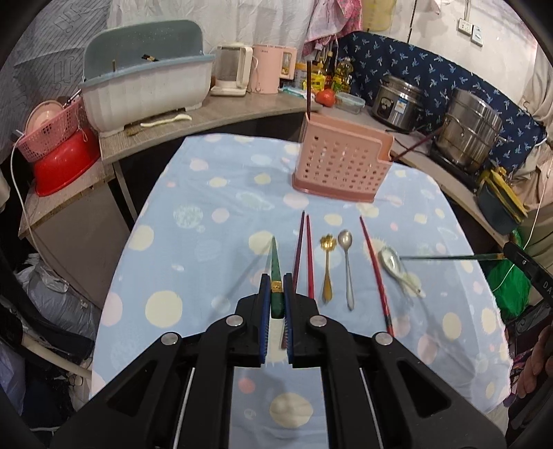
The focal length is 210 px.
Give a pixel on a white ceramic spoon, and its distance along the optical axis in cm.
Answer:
(394,263), 32.7 cm

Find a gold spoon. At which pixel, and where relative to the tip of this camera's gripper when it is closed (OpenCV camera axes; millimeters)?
(327,269), offset (76, 34, 179)

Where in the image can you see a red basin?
(62, 166)

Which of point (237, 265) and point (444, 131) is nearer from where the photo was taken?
point (237, 265)

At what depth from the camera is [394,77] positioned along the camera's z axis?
718 millimetres

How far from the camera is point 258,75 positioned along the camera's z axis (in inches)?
28.77

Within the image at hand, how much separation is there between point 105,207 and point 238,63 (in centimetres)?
67.9

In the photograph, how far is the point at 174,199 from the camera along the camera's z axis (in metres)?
0.356

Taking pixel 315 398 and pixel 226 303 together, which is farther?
pixel 226 303

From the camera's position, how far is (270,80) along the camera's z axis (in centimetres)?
75.5

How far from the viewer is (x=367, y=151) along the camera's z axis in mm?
344

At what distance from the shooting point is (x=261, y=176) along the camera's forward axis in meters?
0.434

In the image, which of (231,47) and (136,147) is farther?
(231,47)

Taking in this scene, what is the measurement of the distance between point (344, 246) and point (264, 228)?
0.446 ft

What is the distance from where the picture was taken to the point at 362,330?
24.5 centimetres

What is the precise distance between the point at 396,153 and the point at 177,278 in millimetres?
757

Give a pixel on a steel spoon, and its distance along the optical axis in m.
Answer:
[347, 266], 0.317 m

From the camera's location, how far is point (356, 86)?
3.779ft

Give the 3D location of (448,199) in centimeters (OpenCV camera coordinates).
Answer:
(62.6, -9.1, 58.6)

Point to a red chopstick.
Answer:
[310, 256]

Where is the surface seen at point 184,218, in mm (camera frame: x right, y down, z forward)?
(-154, -10, 334)

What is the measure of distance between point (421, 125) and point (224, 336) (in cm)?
143.6

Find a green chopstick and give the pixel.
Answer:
(275,273)
